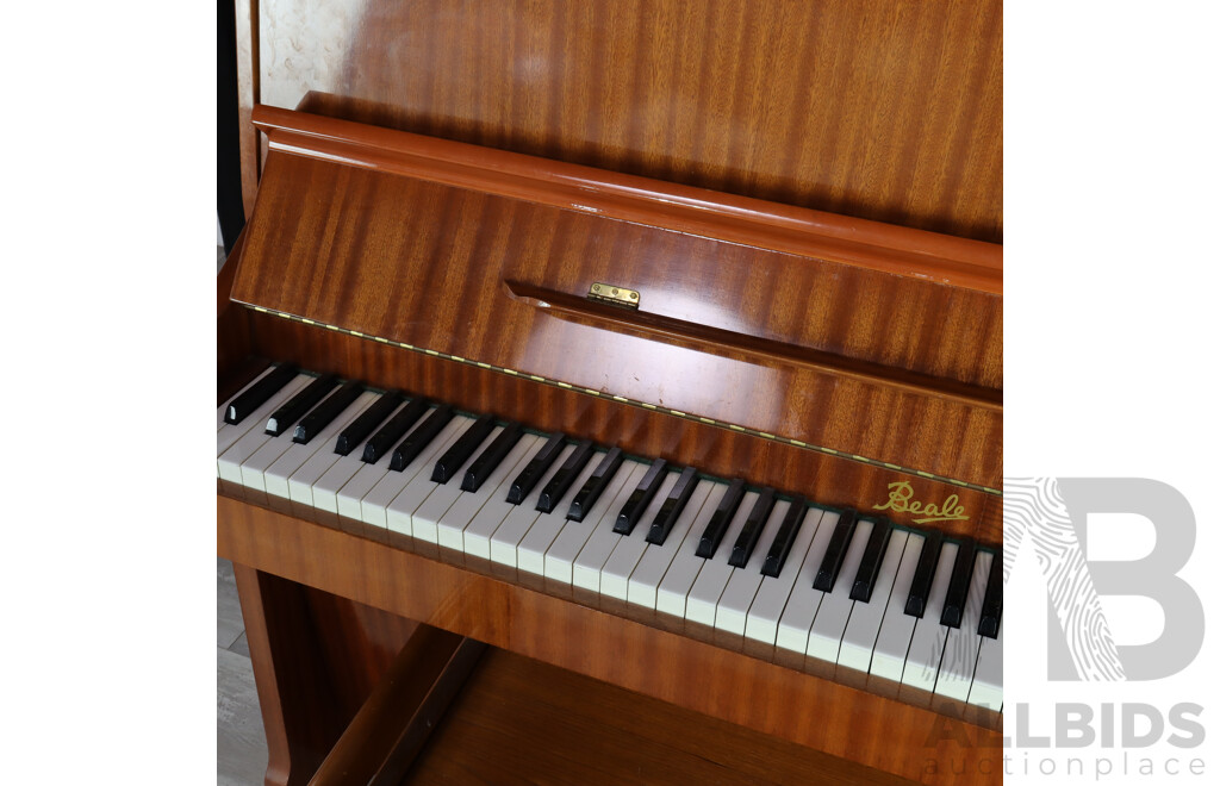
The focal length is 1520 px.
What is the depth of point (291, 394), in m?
1.32
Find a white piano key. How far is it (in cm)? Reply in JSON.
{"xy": [964, 636], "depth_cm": 110.8}
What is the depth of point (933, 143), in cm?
114.3
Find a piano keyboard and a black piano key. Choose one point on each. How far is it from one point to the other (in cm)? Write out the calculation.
Piano keyboard: pixel (624, 530), depth ≈ 118.5 cm
Black piano key: pixel (959, 585), depth ≈ 113.2 cm
Gap across the image ≈ 25.1 cm
Depth gap = 118.5 − 113.2 = 5.3 cm
Total distance = √(gap across the image² + depth gap²) = √(25.1² + 5.3²) = 25.7 cm
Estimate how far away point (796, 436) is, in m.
1.18
